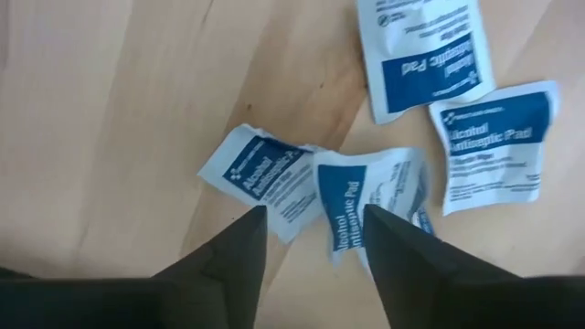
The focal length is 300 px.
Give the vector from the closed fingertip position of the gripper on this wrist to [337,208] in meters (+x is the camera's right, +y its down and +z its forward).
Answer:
(0.008, -0.002, 0.009)

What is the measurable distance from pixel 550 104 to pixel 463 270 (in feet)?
0.310

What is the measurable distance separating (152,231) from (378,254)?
0.101 meters

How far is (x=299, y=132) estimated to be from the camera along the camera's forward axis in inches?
4.74

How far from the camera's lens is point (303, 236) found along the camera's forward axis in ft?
0.460

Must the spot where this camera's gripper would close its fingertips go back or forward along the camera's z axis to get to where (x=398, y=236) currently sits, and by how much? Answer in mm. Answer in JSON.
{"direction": "back", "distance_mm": 29}

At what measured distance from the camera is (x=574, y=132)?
0.123 meters

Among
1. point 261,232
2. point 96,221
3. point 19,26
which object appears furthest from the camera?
point 96,221

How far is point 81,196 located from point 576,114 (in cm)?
21.2

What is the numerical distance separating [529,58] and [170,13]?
137mm

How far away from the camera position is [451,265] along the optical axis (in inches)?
2.51

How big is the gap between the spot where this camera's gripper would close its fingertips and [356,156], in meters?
0.028

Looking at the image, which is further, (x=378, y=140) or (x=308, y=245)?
(x=308, y=245)

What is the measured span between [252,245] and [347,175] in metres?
0.054

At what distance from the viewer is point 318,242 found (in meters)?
0.142

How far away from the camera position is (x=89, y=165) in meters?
0.125

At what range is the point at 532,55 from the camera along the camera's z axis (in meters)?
0.113

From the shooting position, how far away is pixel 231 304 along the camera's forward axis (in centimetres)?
6.0

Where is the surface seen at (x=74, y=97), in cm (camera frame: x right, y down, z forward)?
(-8.6, -2.7, 11.6)

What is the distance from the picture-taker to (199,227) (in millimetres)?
135

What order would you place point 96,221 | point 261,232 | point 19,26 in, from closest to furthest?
1. point 261,232
2. point 19,26
3. point 96,221

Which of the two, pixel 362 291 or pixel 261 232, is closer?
pixel 261 232

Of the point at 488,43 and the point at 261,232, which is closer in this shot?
the point at 261,232

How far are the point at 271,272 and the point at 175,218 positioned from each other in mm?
53

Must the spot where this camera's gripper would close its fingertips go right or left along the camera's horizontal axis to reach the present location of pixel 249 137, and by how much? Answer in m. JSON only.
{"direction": "left", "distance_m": 0.026}

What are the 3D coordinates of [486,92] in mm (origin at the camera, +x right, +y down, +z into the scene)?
(77, -29, 115)

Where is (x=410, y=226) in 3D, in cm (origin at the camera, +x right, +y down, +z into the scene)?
(3.5, 1.8, 8.7)
